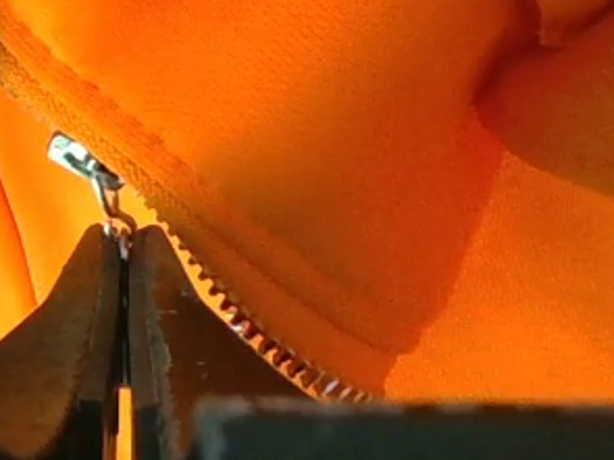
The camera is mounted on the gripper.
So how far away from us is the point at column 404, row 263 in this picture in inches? 5.1 inches
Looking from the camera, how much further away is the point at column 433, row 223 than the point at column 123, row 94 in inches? 0.9 inches
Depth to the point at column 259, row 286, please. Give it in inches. 4.6 inches
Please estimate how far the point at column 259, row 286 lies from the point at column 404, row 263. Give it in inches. 0.9 inches
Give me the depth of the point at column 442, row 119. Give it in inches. 4.9 inches
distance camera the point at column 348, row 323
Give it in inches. 5.0 inches
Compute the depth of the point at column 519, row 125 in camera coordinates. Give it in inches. 4.9 inches
